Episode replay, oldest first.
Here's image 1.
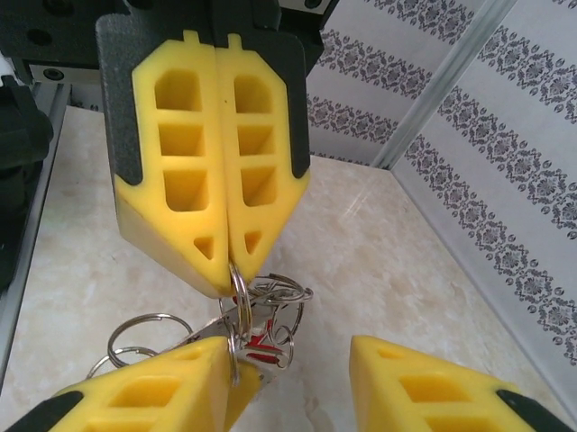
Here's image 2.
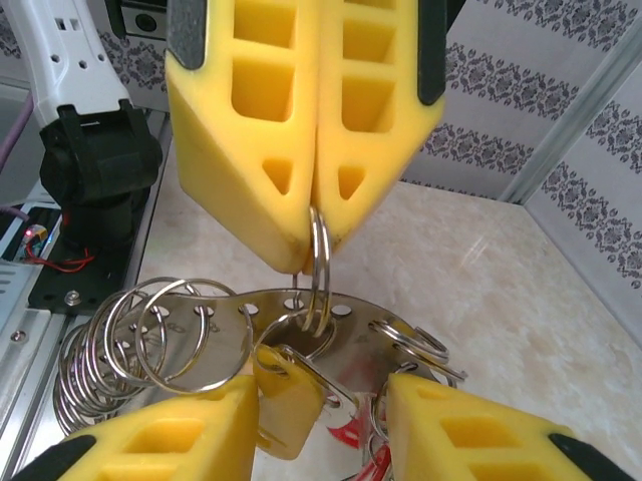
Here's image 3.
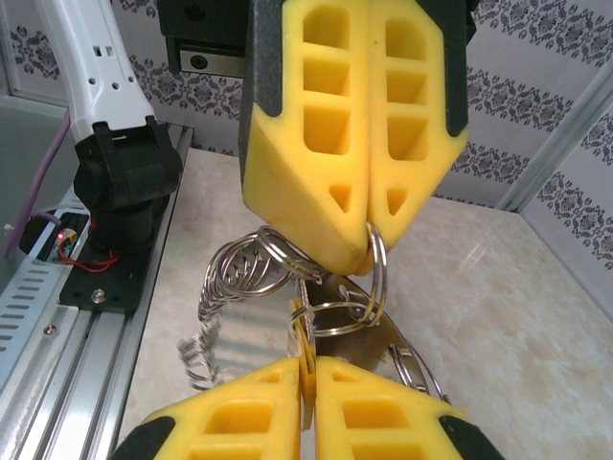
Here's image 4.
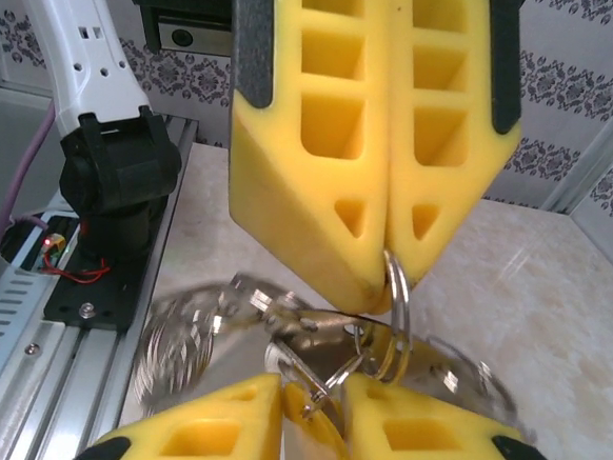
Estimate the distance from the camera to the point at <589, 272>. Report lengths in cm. 64.7 cm.
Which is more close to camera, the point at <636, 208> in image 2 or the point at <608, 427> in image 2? The point at <608, 427> in image 2.
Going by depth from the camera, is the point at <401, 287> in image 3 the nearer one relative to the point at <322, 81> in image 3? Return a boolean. False
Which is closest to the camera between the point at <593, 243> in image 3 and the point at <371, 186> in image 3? The point at <371, 186> in image 3.
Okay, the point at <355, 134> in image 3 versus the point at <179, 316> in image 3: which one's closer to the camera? The point at <355, 134> in image 3.
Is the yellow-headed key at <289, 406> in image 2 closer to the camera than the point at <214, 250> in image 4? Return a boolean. True
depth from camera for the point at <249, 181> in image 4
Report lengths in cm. 7.3 cm.
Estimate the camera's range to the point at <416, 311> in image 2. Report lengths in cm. 49.5 cm.
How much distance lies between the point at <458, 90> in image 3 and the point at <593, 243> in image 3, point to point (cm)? 79.6 cm.
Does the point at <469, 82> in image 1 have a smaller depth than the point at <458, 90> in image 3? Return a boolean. False
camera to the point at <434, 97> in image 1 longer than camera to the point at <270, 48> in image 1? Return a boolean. True
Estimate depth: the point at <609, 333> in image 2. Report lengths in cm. 59.2 cm.
